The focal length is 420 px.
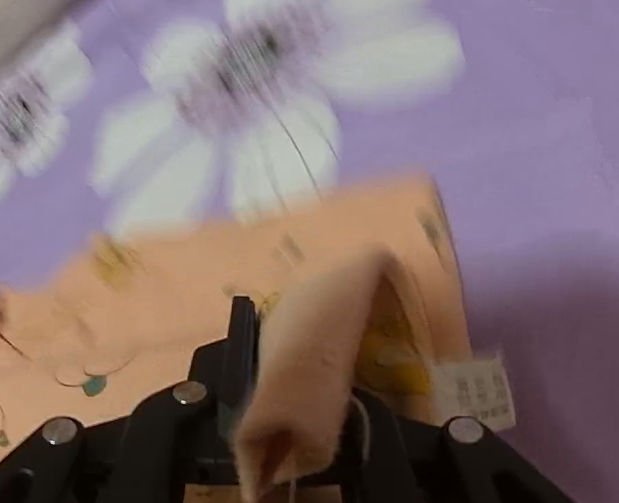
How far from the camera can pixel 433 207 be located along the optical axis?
128 mm

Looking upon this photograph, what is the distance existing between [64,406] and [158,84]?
0.709 ft

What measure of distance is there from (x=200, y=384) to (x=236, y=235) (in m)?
0.08

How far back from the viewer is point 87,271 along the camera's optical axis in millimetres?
184

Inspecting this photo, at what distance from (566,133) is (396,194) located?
2.71 inches

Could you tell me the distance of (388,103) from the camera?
16.8 cm

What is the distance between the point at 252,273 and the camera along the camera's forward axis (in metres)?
0.14

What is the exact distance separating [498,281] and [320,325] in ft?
0.20

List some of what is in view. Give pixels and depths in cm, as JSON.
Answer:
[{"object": "white care label", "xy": [476, 390], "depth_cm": 10.2}]

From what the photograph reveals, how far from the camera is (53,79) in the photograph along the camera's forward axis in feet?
1.07

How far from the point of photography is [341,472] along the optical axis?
0.07m

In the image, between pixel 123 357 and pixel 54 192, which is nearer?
pixel 123 357

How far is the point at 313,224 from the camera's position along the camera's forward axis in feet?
0.47

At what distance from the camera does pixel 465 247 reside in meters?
0.12

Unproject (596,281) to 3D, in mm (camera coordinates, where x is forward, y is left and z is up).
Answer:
(102, -84, -11)

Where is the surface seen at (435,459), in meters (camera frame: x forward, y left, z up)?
(0.074, -0.026, -0.042)

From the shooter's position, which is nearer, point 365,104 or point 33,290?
point 365,104
